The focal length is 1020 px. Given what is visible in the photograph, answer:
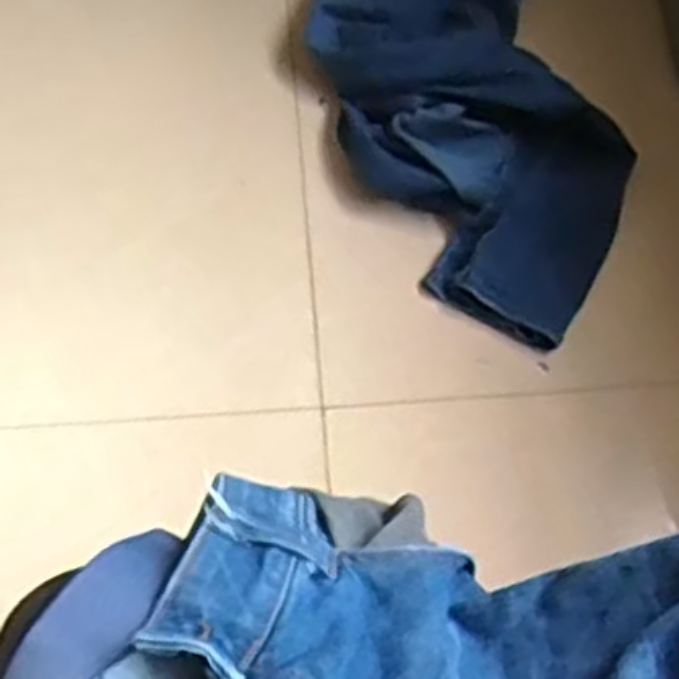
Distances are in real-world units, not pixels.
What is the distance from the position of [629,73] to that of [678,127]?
0.12 m

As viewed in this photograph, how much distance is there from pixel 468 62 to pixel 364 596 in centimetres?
86.8

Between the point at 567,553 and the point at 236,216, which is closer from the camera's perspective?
the point at 567,553

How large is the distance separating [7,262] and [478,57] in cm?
60.1

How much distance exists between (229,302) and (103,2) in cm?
62.3

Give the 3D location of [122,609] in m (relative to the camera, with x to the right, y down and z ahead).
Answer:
(-0.083, 0.104, 0.393)

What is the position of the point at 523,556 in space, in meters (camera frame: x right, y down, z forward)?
(0.187, 0.220, 1.031)

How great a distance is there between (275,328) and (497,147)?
13.02 inches

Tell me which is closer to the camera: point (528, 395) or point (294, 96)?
point (528, 395)

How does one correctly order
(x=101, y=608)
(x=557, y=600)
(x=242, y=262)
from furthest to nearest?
(x=242, y=262), (x=557, y=600), (x=101, y=608)

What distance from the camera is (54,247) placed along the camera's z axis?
122.2 centimetres

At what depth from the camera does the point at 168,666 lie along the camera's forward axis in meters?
0.38

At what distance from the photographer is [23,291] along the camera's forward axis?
116.8 cm

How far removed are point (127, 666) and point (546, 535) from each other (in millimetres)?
729

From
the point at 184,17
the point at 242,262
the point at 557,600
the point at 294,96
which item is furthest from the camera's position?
the point at 184,17

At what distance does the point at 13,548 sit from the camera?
3.227 feet

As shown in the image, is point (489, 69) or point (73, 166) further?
point (73, 166)

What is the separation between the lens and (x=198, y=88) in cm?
140.7

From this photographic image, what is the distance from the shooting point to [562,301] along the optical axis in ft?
3.77

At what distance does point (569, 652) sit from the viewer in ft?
1.52

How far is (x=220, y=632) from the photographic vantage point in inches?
15.39

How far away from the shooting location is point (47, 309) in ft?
3.78

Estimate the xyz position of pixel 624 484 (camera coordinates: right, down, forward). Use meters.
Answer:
(0.291, 0.149, 1.034)
